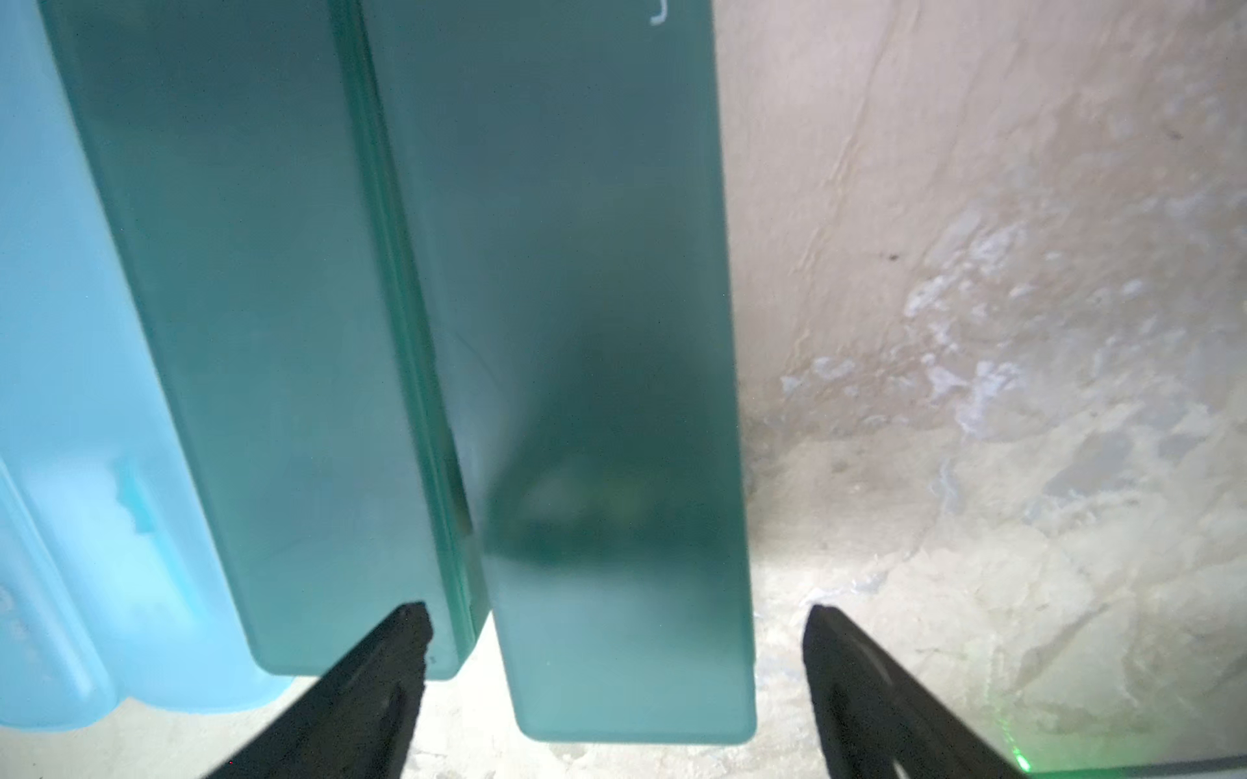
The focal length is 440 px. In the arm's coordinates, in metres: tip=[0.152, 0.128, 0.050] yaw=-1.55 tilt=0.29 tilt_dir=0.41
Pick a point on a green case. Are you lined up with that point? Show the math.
Green case: at (552, 111)
Spot straight below the gripper: (627, 583)
Offset right in the picture ≈ -0.016 m
Offset up in the picture ≈ 0.102 m
Picture right, in the arm's axes = (cos(yaw), sin(yaw)) = (cos(-1.55), sin(-1.55)) = (0.021, -1.000)
Picture up, in the arm's axes = (-sin(yaw), cos(yaw)) = (1.000, 0.021)
Move = offset right * picture right + offset up * picture up = -0.016 * (0.021, -1.000) + 0.102 * (1.000, 0.021) = (0.102, 0.018) m
Goal = tip + move = (0.152, 0.128) + (0.102, 0.018) = (0.254, 0.146) m
Distance to move = sqrt(0.102^2 + 0.018^2) = 0.104 m
Lined up (within 0.02 m)? 0.104 >= 0.02, so no
